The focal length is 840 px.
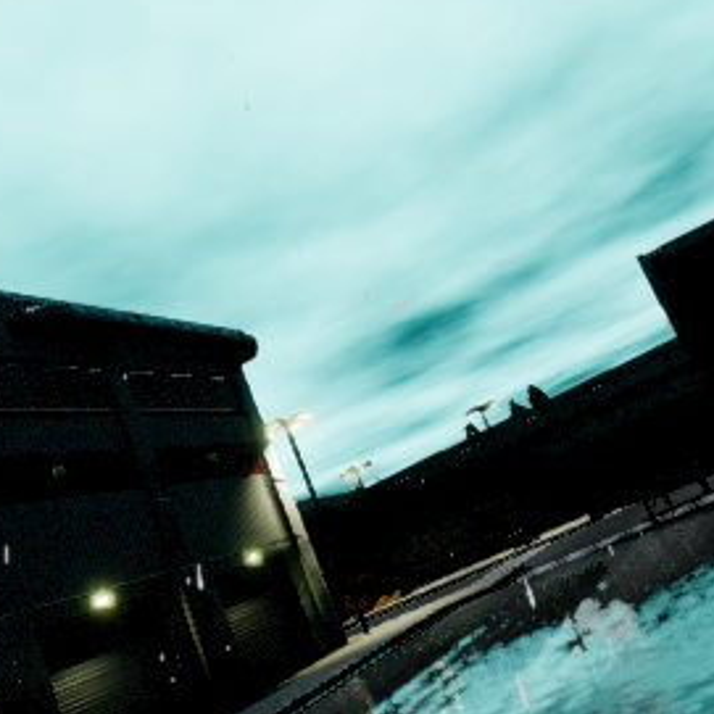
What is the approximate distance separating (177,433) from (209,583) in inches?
231

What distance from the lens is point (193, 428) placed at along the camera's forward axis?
33880 millimetres

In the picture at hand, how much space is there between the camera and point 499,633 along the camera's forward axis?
19.4 metres

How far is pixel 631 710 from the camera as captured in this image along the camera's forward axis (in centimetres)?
857

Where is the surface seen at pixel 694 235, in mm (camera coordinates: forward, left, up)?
(7922, -3298, 1165)

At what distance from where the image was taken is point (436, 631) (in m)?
27.1

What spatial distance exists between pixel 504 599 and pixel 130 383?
614 inches

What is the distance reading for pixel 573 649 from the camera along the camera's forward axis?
1331cm

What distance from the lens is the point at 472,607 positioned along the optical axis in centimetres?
2977

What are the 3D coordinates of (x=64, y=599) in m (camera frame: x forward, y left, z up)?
(24.40, 8.03, -6.79)

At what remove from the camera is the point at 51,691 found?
22993mm

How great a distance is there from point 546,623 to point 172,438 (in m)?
18.5

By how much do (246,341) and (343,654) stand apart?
14.1 metres

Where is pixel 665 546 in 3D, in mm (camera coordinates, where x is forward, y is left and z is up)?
(21616, -8165, -5012)

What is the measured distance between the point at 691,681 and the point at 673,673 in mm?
646

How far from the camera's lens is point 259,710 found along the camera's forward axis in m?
24.2

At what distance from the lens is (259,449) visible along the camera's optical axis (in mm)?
37069
